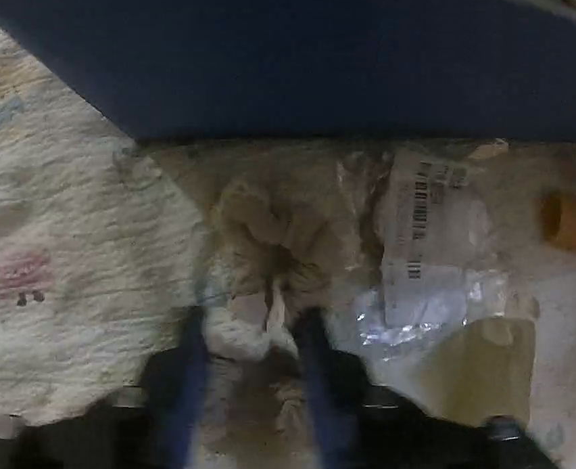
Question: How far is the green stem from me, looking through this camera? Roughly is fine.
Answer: Not in this picture.

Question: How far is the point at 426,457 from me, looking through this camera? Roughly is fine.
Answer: ~7 cm.

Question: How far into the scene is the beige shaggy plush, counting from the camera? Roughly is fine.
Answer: ~13 cm.

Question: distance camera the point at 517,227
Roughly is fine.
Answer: ~15 cm.

